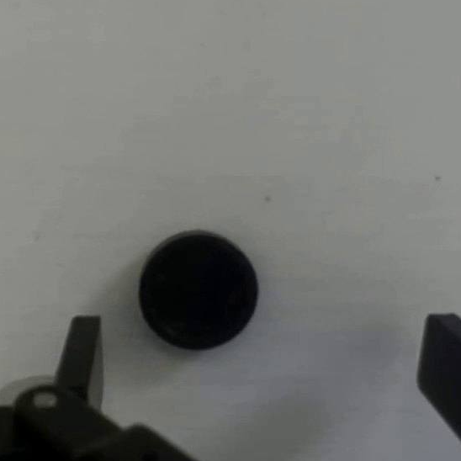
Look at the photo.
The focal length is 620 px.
Q1. Does the black circle seen at column 197, row 283 fit in 2 centimetres of space side to side?
[A] No
[B] Yes
A1. A

